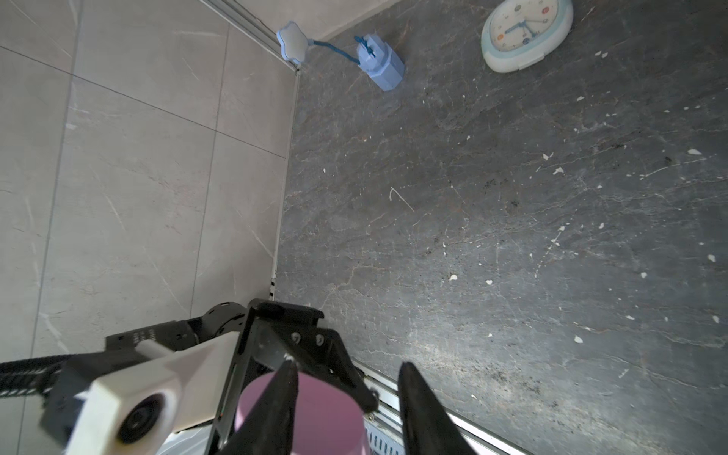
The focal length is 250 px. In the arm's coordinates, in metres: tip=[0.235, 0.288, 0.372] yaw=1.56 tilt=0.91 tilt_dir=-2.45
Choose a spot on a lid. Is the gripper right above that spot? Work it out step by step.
Lid: at (327, 410)
Going straight down, the gripper lands at: (505, 302)
Error right in the picture ≈ -0.020 m
Error up in the picture ≈ -0.021 m
Picture right, in the arm's axes = (cos(yaw), sin(yaw)) = (cos(1.56), sin(1.56)) = (0.011, 1.000)
Picture up, in the arm's axes = (-sin(yaw), cos(yaw)) = (-1.000, 0.011)
Move = error right × picture right + error up × picture up = -0.020 × (0.011, 1.000) + (-0.021) × (-1.000, 0.011) = (0.021, -0.020) m
New position = tip + move = (0.235, 0.288) + (0.021, -0.020) = (0.256, 0.268) m
Distance to move = √(0.021² + (-0.020)²) = 0.029 m
Lined up (within 0.02 m)? 0.029 ≥ 0.02, so no
